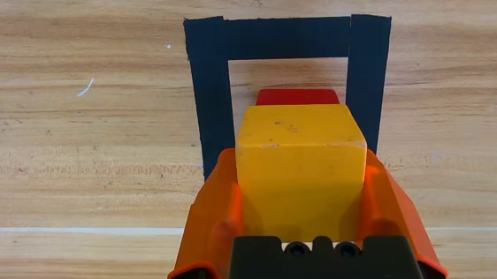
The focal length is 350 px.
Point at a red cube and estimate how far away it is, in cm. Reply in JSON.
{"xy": [298, 96], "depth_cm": 17.6}
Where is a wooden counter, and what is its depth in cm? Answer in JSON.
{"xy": [468, 98], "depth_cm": 18.6}
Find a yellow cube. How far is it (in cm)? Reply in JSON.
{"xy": [302, 166], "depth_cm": 11.4}
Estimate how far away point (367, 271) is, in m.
0.074
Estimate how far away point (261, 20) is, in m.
0.171
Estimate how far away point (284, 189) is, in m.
0.117
